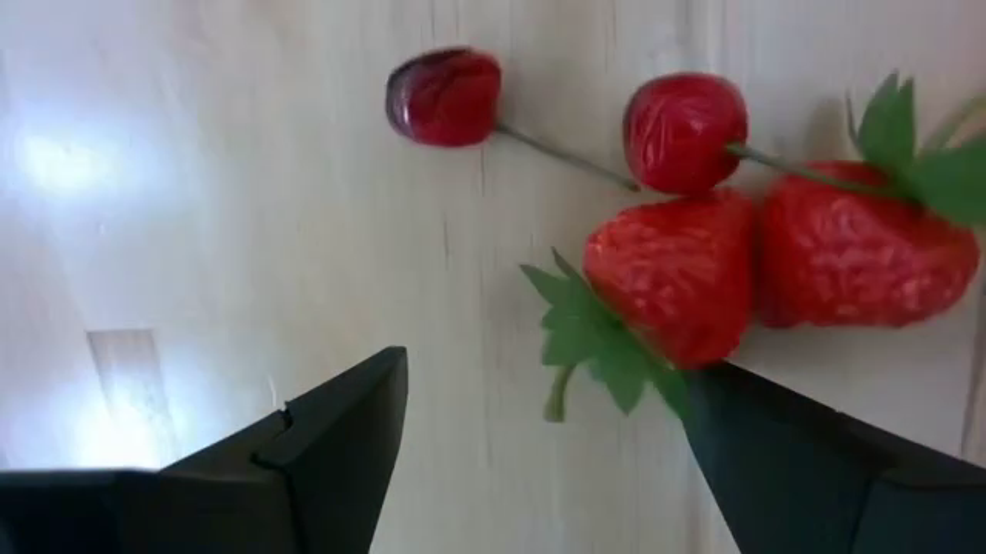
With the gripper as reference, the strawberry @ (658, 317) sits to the right.
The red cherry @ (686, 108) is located 5.9 centimetres from the end effector's fingertips.
